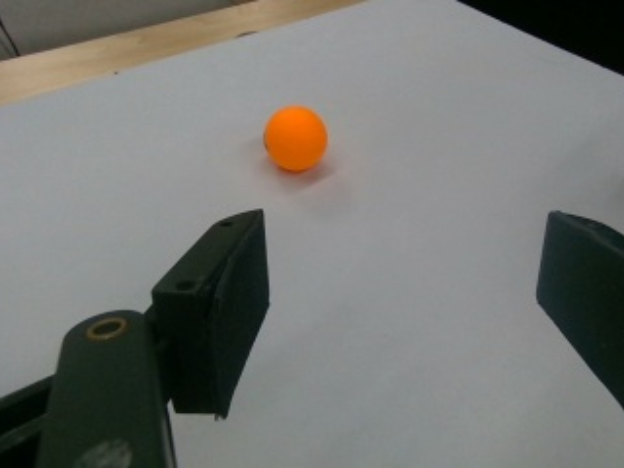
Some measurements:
Q: What gripper opening do I need for the small smooth orange plastic ball (mm)? Return JSON.
A: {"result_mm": 38}
Q: I'd like the distance from the camera to the small smooth orange plastic ball. Report lengths in mm. Return JSON.
A: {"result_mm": 257}
